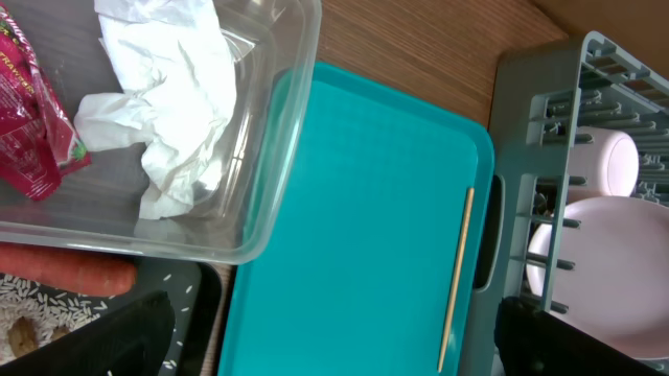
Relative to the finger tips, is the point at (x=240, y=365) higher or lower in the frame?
lower
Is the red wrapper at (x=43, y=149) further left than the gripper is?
yes
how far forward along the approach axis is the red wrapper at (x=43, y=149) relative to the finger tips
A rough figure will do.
13 cm
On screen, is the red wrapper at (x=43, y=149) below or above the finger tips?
above
